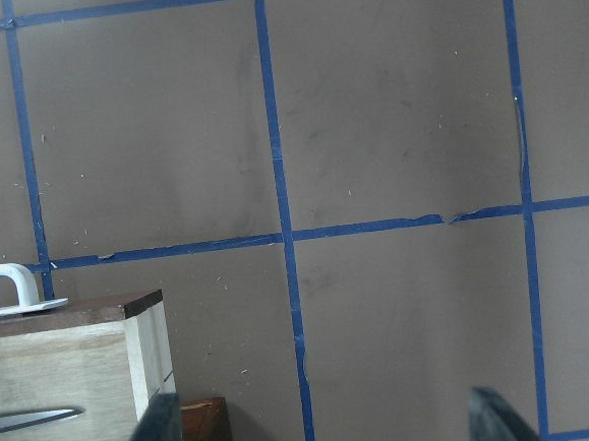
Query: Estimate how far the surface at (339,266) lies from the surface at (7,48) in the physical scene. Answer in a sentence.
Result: distance from the surface at (7,48) to the surface at (339,266) is roughly 0.387 metres
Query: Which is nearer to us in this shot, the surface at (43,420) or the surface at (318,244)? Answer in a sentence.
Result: From the camera's viewpoint, the closer of the surface at (43,420) and the surface at (318,244) is the surface at (43,420).
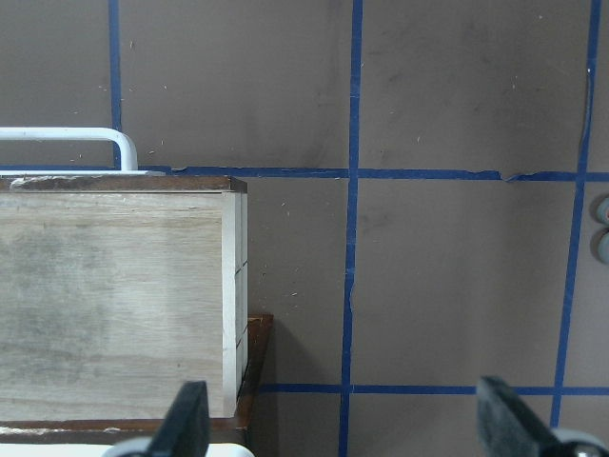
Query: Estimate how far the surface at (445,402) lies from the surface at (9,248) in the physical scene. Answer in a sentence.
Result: distance from the surface at (9,248) to the surface at (445,402) is roughly 0.455 metres
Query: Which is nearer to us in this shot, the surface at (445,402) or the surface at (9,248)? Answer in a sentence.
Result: From the camera's viewpoint, the closer of the surface at (445,402) and the surface at (9,248) is the surface at (9,248).
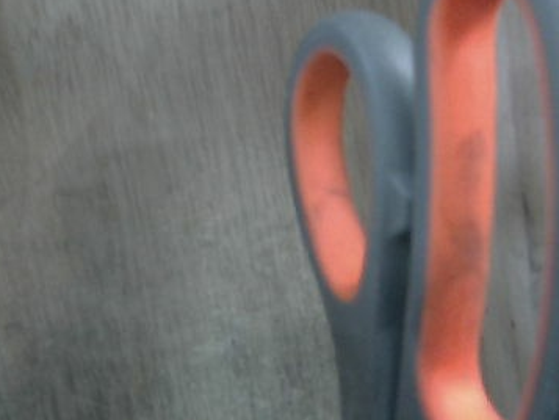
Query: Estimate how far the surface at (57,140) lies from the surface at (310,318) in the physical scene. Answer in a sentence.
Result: distance from the surface at (310,318) to the surface at (57,140) is roughly 0.075 metres
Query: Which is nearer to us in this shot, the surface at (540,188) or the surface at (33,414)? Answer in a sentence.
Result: From the camera's viewpoint, the closer of the surface at (540,188) and the surface at (33,414) is the surface at (540,188).
